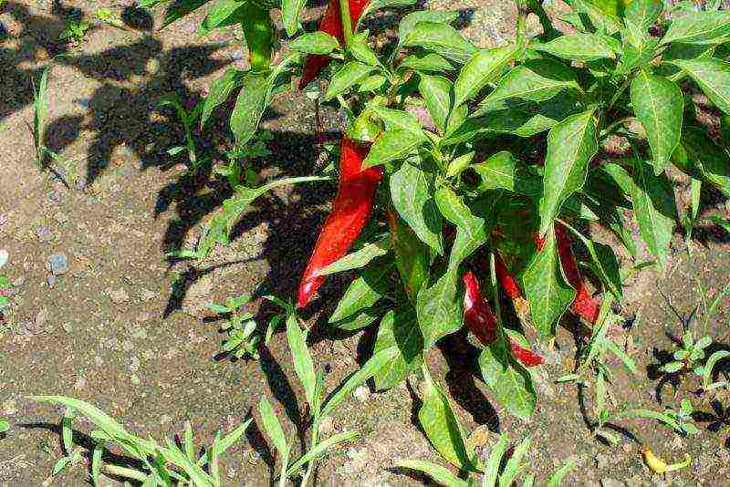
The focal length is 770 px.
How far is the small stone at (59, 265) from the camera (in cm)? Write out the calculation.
Edge pixels: (58, 252), (58, 275)
Actual size ≈ 7.4 cm
Size in the image = 275 − 252 = 23 px
Distance from the camera = focal length × actual size ÷ size in the image = 770 × 7.4 ÷ 23 = 247.7 cm
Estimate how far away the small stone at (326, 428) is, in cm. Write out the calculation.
Edge pixels: (325, 415), (325, 436)
Actual size ≈ 5.8 cm
Size in the image = 436 − 415 = 21 px
Distance from the camera = focal length × actual size ÷ size in the image = 770 × 5.8 ÷ 21 = 212.7 cm
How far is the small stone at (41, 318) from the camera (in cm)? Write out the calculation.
Edge pixels: (46, 309), (35, 328)
Actual size ≈ 7.0 cm
Size in the image = √((46 − 35)² + (328 − 309)²) = 22 px
Distance from the camera = focal length × actual size ÷ size in the image = 770 × 7.0 ÷ 22 = 245.0 cm
